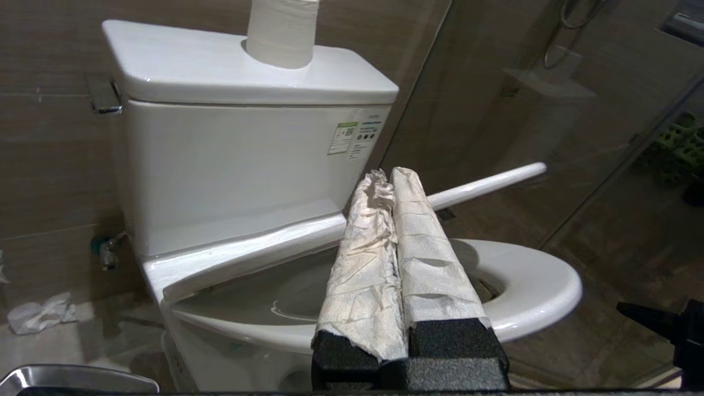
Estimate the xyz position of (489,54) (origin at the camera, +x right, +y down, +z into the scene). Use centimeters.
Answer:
(38.3, -41.8, 101.3)

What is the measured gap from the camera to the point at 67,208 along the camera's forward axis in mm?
717

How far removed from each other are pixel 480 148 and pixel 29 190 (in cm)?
127.9

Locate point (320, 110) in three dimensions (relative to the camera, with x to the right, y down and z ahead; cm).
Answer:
(-5.3, -14.2, 56.0)

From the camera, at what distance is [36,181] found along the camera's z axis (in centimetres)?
64.8

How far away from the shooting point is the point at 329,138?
0.608 m

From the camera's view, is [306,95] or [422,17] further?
[422,17]

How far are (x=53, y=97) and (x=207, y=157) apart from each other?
12.61 inches

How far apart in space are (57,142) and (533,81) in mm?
1205

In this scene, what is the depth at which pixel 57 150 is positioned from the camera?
635 mm

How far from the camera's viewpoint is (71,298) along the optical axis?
34.05 inches

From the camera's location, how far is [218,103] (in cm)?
45.5

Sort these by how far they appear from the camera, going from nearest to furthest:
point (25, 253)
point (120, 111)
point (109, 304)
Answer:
point (120, 111)
point (25, 253)
point (109, 304)

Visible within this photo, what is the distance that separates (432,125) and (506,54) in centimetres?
28.9

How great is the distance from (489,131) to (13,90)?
1.254 metres

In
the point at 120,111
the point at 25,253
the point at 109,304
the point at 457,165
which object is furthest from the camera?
the point at 457,165

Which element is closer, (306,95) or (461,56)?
(306,95)

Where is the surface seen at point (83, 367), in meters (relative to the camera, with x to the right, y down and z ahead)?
(-0.435, 0.268, 0.566)

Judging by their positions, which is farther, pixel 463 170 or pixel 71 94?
pixel 463 170

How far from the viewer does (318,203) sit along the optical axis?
0.703 meters

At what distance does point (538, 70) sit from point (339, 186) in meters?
0.793

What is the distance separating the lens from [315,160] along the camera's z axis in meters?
0.618

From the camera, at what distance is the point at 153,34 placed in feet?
1.624
